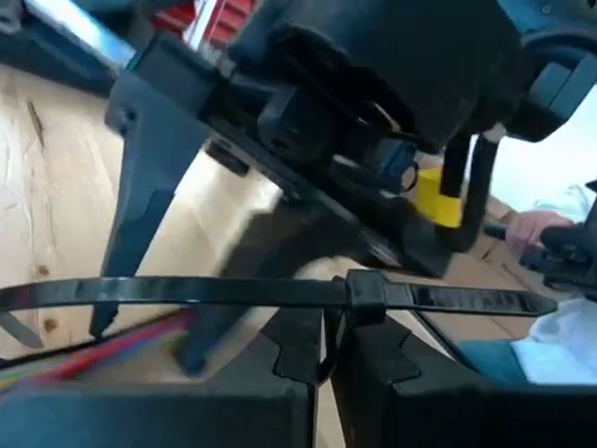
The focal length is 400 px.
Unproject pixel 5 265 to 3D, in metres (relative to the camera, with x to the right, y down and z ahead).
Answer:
(-0.097, 0.014, 0.128)

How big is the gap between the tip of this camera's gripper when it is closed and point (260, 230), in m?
0.043

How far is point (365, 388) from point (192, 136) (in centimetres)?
9.5

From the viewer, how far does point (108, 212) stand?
178 millimetres

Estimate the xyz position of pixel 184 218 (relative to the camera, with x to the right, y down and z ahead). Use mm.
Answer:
(-60, -3, 212)

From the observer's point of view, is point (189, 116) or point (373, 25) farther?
point (189, 116)

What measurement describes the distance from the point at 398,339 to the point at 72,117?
0.236 metres

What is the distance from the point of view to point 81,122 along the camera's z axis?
23.2cm

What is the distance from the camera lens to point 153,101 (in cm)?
12.0

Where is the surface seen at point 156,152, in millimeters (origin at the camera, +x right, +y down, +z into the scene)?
(-45, -23, 126)

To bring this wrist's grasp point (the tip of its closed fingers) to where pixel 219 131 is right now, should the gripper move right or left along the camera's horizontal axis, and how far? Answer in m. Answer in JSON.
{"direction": "left", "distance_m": 0.032}

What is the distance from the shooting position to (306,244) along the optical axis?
0.144m

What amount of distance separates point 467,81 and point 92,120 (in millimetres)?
222

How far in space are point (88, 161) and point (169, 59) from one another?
110 mm

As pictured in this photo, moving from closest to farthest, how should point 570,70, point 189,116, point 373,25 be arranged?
point 373,25, point 189,116, point 570,70

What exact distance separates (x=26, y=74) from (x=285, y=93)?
213 mm

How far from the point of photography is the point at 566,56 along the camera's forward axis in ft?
0.509

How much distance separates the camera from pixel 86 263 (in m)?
0.146

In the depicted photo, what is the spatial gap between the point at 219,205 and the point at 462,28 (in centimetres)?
17.4

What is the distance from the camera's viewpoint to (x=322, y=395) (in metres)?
0.155

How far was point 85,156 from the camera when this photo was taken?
205 millimetres

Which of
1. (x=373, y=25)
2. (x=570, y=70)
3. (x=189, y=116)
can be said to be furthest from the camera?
(x=570, y=70)

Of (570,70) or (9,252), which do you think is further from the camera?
(570,70)

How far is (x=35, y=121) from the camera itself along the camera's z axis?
206mm

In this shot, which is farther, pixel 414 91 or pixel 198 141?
pixel 198 141

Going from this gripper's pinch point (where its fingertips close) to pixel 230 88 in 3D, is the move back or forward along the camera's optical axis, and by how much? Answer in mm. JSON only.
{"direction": "forward", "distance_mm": 21}

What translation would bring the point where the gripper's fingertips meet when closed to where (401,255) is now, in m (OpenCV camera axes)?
(0.034, -0.008, 0.047)
